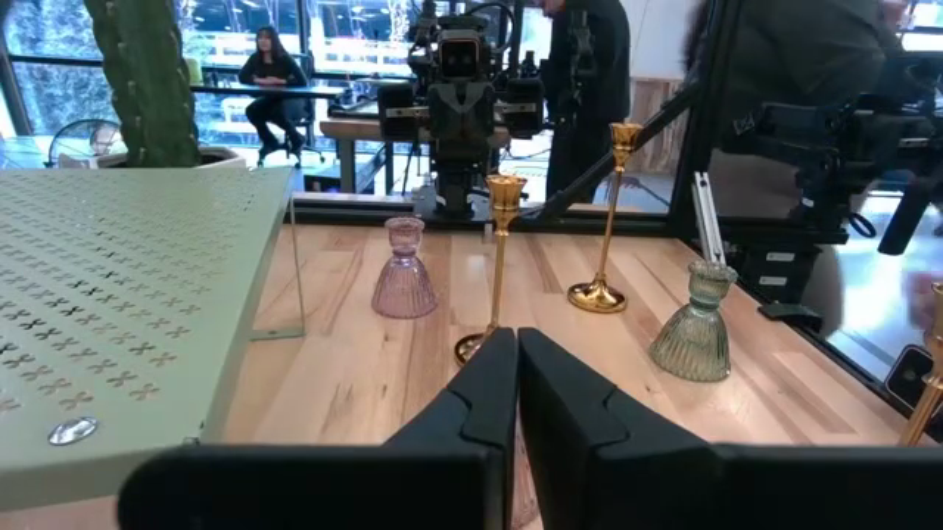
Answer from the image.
distance, fingertips to the shiny gold candle stick holder at (506, 186)	28 centimetres
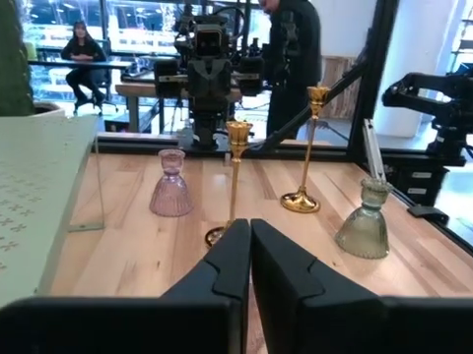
distance, fingertips to the gold stem at (312, 121)	44 centimetres
